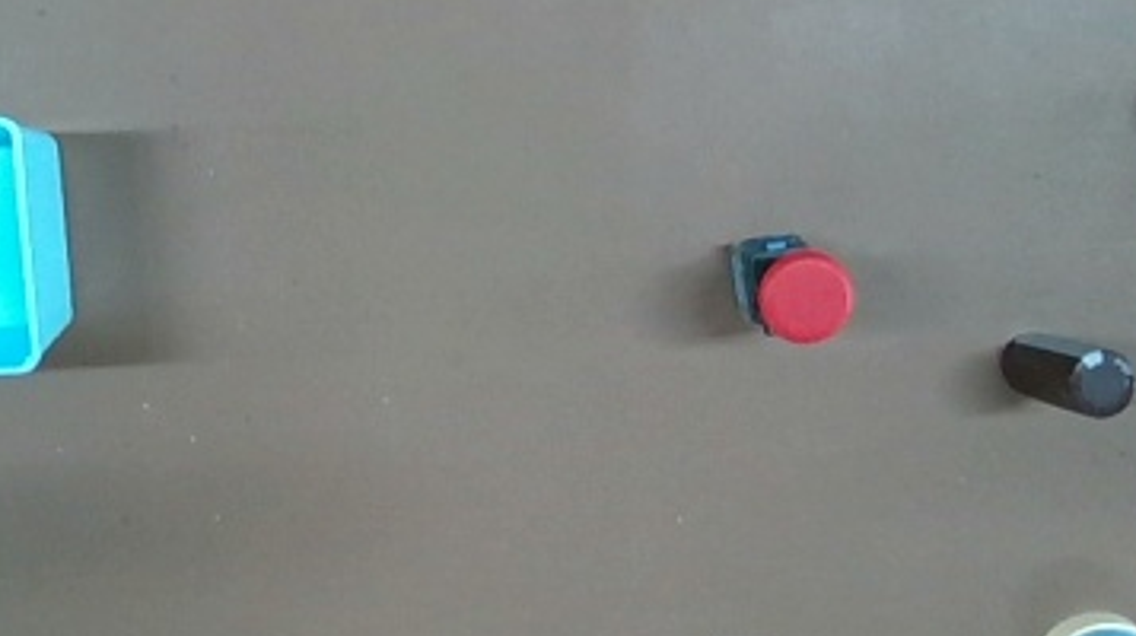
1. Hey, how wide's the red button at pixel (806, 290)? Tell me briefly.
About 3.9 centimeters, judging by the image.
